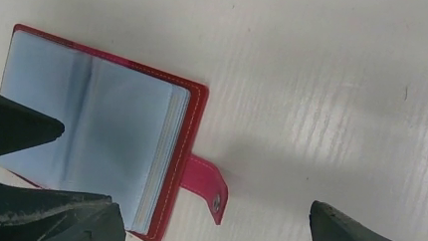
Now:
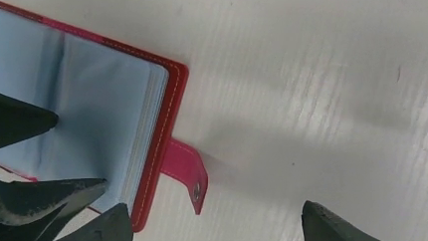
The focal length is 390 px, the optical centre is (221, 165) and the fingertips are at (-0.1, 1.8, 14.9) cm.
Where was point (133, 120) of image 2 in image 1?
[154, 138]
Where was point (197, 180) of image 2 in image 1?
[217, 192]
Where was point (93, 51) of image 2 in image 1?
[118, 73]
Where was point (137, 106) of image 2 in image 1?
[159, 124]
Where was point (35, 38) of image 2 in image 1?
[65, 62]
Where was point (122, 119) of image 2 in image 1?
[143, 137]
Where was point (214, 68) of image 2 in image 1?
[232, 89]
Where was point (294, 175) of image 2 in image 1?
[308, 189]
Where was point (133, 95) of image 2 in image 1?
[156, 114]
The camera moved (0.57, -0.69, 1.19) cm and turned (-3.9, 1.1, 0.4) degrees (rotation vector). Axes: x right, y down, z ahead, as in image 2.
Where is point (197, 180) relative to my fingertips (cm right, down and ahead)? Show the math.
Same point in image 1: (217, 192)
Lens distortion: small, but the shift is too small to rely on once the turn is undone
Depth ~ 21.4 cm
Right of the camera = (x - centre x) * depth / focal length = (197 - 221) * 21.4 / 390 = -1.3 cm
Down from the camera = (y - centre y) * depth / focal length = (180 - 165) * 21.4 / 390 = 0.8 cm
From the fingertips = (right, down, depth) - fingertips = (-1.3, 0.8, 21.4) - (-0.1, 1.8, 14.9) = (-1.2, -1.0, 6.5) cm
Would closing now pinch that exact spot? no
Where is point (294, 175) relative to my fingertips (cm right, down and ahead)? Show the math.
Same point in image 1: (308, 189)
Lens distortion: small
Corrected for the turn = (308, 189) rotated by (3.9, -1.1, -0.4) degrees = (300, 162)
Disparity in y = 162 - 175 = -13 px
Pixels from centre = 162 - 165 = -3 px
Depth = (focal length * move down - pixels from centre * move ahead) / disparity = (390 * (-0.69) - (-3) * 1.19) / (-13) = (-269.1 - (-3.57)) / (-13) = -265.53 / (-13) = 20.4 cm
Right of the camera = (x - centre x) * depth / focal length = (294 - 221) * 20.4 / 390 = 3.8 cm
Down from the camera = (y - centre y) * depth / focal length = (175 - 165) * 20.4 / 390 = 0.5 cm
From the fingertips = (right, down, depth) - fingertips = (3.8, 0.5, 20.4) - (-0.1, 1.8, 14.9) = (3.9, -1.3, 5.5) cm
Would closing now pinch that exact spot? no
